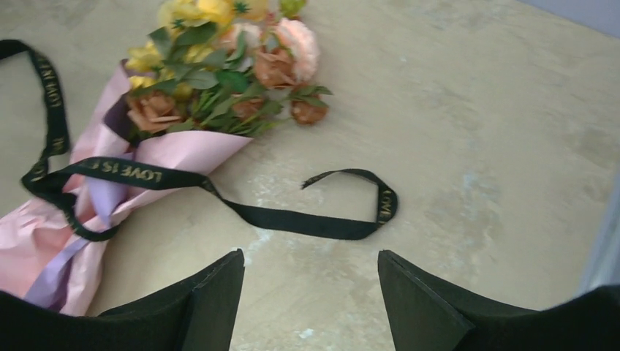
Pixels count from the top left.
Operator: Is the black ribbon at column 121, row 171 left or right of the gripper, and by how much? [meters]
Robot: 0.180 m to the left or so.
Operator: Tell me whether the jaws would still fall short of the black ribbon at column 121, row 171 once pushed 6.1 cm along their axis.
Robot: Yep
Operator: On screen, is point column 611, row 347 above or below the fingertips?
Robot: Point column 611, row 347 appears below the fingertips in the image.
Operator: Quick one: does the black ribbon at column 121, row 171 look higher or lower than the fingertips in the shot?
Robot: In the shot, the black ribbon at column 121, row 171 appears higher than the fingertips.
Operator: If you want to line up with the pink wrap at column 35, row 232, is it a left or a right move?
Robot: Left, no doubt.
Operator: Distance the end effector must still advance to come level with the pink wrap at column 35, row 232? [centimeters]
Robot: Still 11.4 cm.
